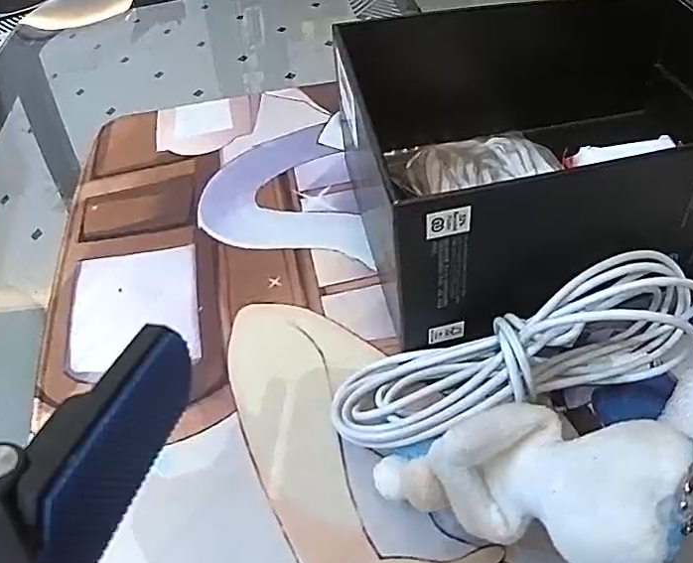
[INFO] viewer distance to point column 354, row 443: 18.2 cm
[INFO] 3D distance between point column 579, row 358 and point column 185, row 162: 21.5 cm
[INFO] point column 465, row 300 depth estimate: 19.5 cm
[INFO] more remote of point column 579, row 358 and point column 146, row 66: point column 146, row 66
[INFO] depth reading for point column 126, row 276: 25.5 cm
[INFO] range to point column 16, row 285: 25.8 cm
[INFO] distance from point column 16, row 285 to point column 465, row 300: 20.4 cm
